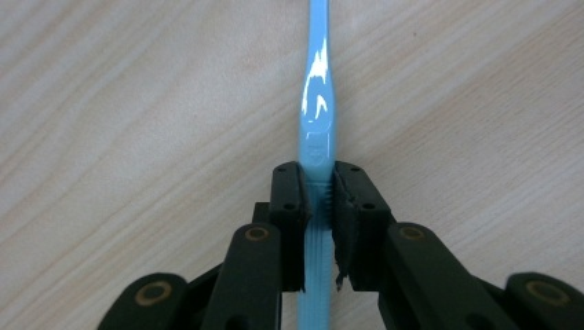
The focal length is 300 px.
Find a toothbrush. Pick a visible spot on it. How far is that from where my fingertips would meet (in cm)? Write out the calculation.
Where the fingertips would meet: pixel (317, 184), depth ~ 11.4 cm
Toothbrush: pixel (317, 140), depth ~ 9.1 cm
Forward = object depth - fingertip depth = 9.1 - 11.4 = -2.3 cm
Right of the fingertips ~ -0.2 cm
Down from the fingertips ~ -1.5 cm
Straight-line distance = sqrt(forward**2 + right**2 + down**2) = sqrt((-2.3)**2 + (-0.2)**2 + (-1.5)**2) = 2.8 cm
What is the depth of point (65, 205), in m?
0.120
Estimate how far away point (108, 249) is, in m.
0.122
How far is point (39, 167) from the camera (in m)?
0.118
